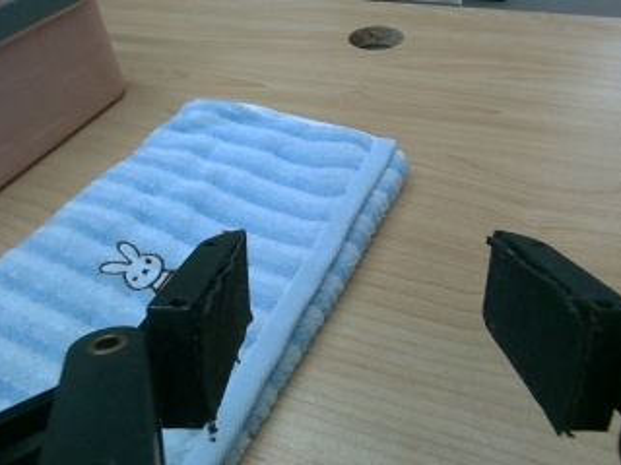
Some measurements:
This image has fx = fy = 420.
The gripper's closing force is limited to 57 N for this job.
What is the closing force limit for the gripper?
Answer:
The closing force limit is 57 N.
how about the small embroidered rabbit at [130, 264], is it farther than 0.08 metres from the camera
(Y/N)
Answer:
Y.
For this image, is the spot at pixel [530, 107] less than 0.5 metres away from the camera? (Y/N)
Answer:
Y.
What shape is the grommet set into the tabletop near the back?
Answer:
It is round, looking like an oval from this angle.
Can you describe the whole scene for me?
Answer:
A folded, striped blue towel with a little rabbit design lies on a light wood-grain table. Part of a pinkish container with a grey upper edge is at the upper left, and a round fitting is set into the table near the back. Two black gripper fingers reach in from the lower left and the right.
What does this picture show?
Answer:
It shows a gripper's two black fingers open above a wooden table, with a folded blue towel on the left and part of a pinkish container behind it.
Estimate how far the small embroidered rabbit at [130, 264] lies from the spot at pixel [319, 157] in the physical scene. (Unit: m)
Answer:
0.111 metres.
